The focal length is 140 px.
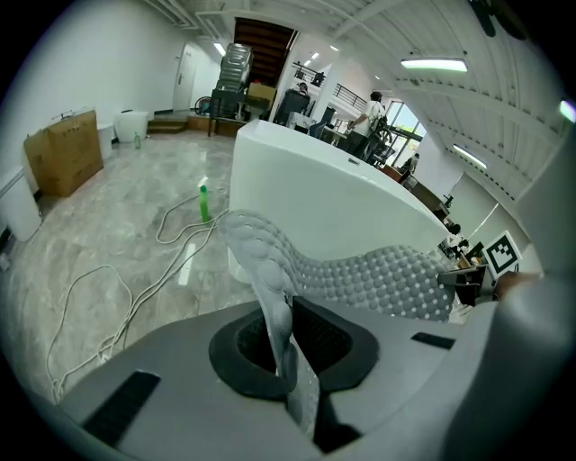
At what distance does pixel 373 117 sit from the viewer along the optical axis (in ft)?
5.115

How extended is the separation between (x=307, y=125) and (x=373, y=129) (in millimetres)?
1122

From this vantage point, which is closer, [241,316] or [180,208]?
[241,316]

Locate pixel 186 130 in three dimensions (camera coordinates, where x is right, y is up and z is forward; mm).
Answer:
(-2080, 1997, 1989)

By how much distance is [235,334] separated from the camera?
54 millimetres

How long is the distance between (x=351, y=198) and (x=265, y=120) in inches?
121.84

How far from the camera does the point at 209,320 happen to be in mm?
63

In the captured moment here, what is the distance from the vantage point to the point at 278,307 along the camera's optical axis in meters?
0.092

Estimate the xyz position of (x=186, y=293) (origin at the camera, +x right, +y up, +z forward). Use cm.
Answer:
(-41.1, -26.5, 43.6)

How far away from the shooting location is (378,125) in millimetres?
1605

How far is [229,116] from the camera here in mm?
2033

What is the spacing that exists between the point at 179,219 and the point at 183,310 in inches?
20.02

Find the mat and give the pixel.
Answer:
(360, 279)

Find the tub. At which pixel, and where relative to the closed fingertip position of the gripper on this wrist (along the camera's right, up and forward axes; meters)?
(315, 194), offset (0.050, 0.127, 0.180)

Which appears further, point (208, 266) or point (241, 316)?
point (208, 266)

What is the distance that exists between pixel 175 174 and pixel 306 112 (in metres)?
2.797

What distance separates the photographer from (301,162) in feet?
0.784

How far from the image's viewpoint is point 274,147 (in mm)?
216

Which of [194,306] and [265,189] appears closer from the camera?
[265,189]
